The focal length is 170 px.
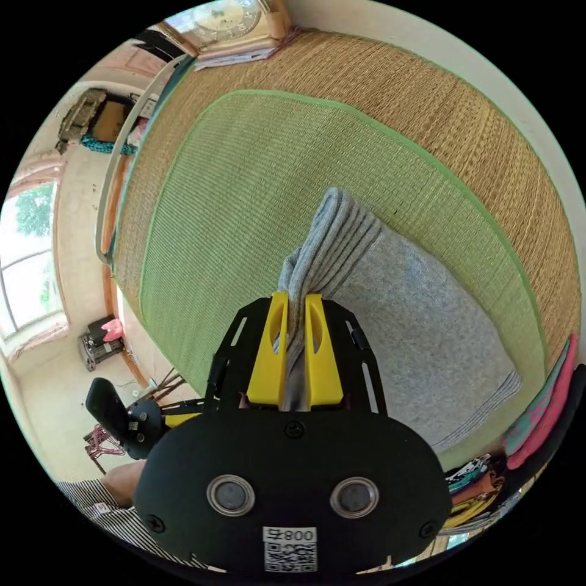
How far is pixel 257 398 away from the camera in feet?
0.192

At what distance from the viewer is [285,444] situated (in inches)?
1.59

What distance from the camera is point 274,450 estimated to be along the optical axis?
3.9 centimetres

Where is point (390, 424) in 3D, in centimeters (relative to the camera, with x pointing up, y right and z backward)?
(-4.4, 3.3, -4.4)

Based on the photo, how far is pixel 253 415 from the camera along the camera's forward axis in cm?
4.7

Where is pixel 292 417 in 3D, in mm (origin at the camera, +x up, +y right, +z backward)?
(-39, -1, -48)

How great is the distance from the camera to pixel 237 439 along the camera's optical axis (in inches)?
1.59

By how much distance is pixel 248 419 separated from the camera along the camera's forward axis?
0.046m

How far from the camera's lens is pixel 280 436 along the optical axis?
4.2 cm

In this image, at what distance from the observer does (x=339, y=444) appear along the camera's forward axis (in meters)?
0.040

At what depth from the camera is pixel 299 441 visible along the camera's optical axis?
0.135ft

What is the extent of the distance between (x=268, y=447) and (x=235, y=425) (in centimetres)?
1.3

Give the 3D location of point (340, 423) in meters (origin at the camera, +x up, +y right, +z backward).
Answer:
(-0.041, 0.015, -0.046)
